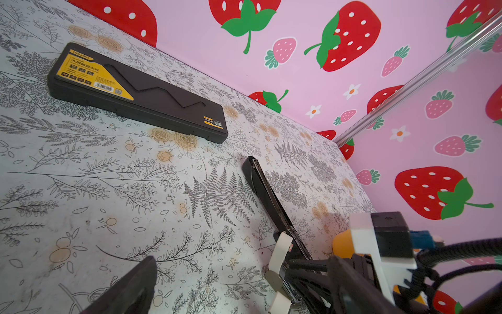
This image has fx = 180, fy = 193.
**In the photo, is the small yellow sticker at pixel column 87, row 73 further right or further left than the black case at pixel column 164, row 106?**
Left

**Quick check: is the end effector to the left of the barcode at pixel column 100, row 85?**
No

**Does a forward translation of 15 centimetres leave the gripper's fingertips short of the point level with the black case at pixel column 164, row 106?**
Yes

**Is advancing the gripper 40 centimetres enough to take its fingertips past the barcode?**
Yes

